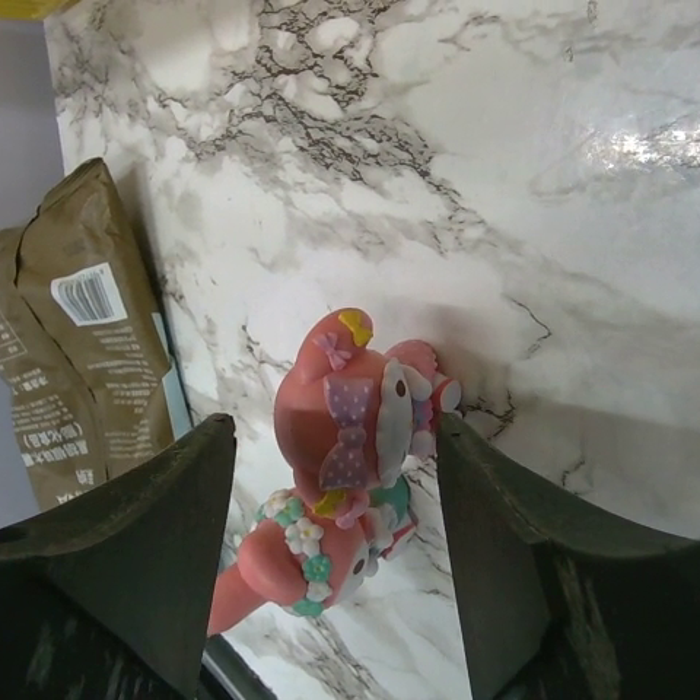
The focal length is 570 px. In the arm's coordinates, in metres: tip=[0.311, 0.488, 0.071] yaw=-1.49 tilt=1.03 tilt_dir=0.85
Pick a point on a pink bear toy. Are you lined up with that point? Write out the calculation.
Pink bear toy: at (358, 409)
Spot straight below the gripper: (333, 428)
Offset right in the picture: about 0.008 m
Offset up in the picture: about 0.006 m
Picture right, in the arm's axes = (cos(yaw), sin(yaw)) = (cos(-1.49), sin(-1.49)) = (0.081, -0.997)
Picture up, in the arm's axes = (-sin(yaw), cos(yaw)) = (0.997, 0.081)
Move = offset right * picture right + offset up * picture up = 0.008 * (0.081, -0.997) + 0.006 * (0.997, 0.081) = (0.007, -0.007) m
Target = tip + move = (0.311, 0.488) + (0.007, -0.007) = (0.318, 0.481) m
Distance to move = sqrt(0.007^2 + (-0.007)^2) = 0.010 m
Lined up (within 0.02 m)? 0.010 < 0.02, so yes
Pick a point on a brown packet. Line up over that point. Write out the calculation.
Brown packet: at (72, 324)
Spot straight below the gripper: (333, 428)
Offset right in the picture: about -0.262 m
Offset up in the picture: about -0.003 m
Picture right, in the arm's axes = (cos(yaw), sin(yaw)) = (cos(-1.49), sin(-1.49)) = (0.081, -0.997)
Picture up, in the arm's axes = (-sin(yaw), cos(yaw)) = (0.997, 0.081)
Move = offset right * picture right + offset up * picture up = -0.262 * (0.081, -0.997) + (-0.003) * (0.997, 0.081) = (-0.024, 0.261) m
Target = tip + move = (0.311, 0.488) + (-0.024, 0.261) = (0.287, 0.749) m
Distance to move = sqrt((-0.024)^2 + 0.261^2) = 0.262 m
Already lined up (within 0.02 m)? 0.262 >= 0.02, so no
